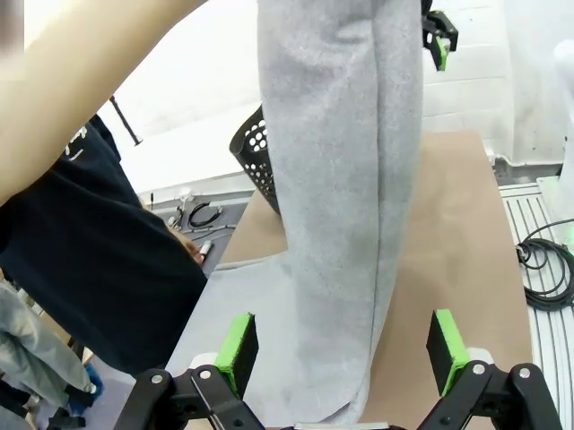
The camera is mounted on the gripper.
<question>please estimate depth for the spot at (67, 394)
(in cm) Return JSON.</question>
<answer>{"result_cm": 154.8}</answer>
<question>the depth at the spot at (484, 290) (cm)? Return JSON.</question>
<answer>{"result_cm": 41.8}</answer>
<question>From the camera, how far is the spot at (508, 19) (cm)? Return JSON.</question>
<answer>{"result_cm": 109.0}</answer>
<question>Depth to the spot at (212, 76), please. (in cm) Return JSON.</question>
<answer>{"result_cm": 181.6}</answer>
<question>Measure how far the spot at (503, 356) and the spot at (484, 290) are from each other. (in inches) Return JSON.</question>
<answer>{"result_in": 4.4}</answer>
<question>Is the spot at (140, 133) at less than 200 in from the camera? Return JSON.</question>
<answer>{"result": true}</answer>
